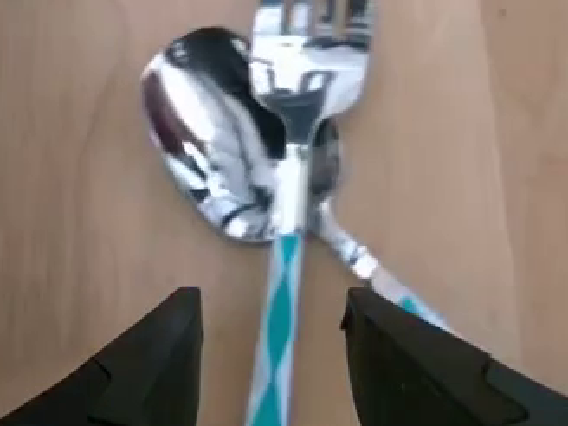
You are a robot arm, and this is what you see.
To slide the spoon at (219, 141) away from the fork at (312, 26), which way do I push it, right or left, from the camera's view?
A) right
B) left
B) left
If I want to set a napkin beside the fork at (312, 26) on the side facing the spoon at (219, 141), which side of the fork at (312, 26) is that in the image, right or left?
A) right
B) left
B) left
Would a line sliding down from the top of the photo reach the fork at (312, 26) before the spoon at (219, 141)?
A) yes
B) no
A) yes
